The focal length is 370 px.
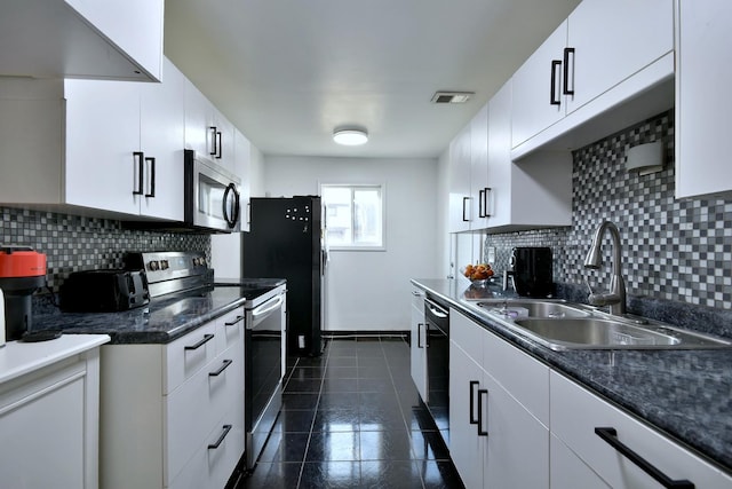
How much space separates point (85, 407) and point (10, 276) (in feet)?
1.35

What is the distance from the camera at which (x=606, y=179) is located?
169 centimetres

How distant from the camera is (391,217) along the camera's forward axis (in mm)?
4977

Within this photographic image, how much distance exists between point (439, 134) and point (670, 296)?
9.63 ft

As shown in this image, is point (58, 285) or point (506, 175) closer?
point (58, 285)

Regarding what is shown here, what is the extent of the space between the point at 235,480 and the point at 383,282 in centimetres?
330

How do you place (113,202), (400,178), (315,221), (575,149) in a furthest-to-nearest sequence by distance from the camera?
(400,178) > (315,221) > (575,149) > (113,202)

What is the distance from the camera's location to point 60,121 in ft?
3.74

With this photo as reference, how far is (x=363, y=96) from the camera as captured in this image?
2.95 m

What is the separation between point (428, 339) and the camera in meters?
2.40

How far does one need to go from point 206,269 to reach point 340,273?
2522mm

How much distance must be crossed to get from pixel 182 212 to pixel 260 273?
2164 mm

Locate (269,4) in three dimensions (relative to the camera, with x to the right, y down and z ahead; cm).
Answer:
(-47, -116, 181)

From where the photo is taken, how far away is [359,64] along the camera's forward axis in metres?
2.43

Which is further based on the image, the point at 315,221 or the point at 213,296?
the point at 315,221

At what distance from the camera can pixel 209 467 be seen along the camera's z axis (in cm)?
147

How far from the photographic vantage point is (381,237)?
5016 mm

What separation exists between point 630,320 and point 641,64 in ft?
2.72

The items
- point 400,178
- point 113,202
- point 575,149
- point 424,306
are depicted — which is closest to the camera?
point 113,202

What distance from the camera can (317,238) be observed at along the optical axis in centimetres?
404

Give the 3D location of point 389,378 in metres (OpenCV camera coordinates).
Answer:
(0.21, 1.19, 3.32)

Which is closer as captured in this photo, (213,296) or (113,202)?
(113,202)

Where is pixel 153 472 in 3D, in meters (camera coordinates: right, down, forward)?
(-0.64, 0.69, 1.13)
